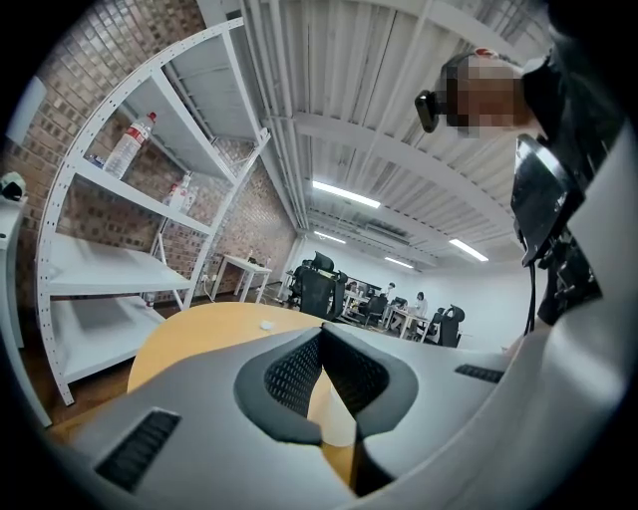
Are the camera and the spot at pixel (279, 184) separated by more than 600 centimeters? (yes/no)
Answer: no
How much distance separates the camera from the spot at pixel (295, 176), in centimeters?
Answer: 255.2
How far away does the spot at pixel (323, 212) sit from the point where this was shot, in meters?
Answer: 4.384
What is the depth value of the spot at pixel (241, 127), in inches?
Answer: 33.6
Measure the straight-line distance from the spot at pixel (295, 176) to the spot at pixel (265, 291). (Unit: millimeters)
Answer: 2799
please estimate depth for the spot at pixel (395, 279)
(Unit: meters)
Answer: 4.285
